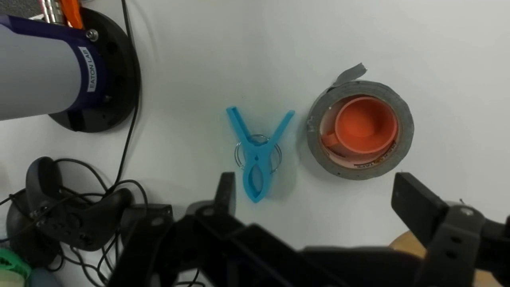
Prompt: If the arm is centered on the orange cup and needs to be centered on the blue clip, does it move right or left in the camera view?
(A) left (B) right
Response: (A)

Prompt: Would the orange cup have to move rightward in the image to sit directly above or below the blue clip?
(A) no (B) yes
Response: (A)

